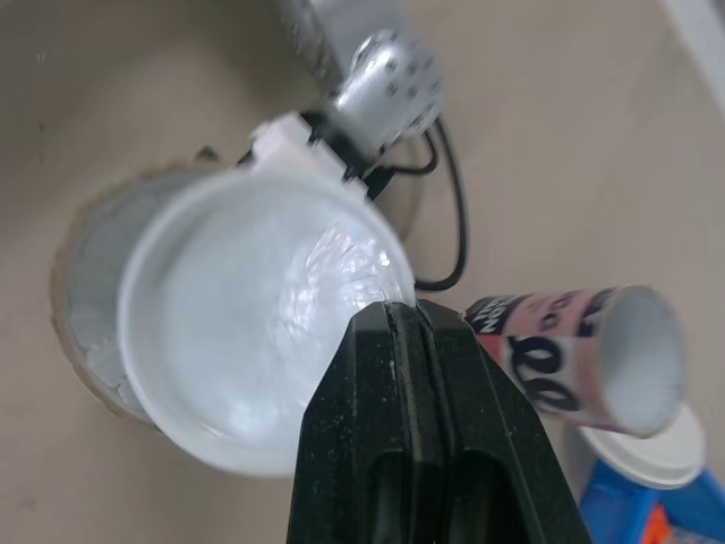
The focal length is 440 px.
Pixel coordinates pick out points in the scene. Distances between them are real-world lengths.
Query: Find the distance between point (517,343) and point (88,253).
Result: ~189 millimetres
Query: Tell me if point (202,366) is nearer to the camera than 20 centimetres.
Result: Yes
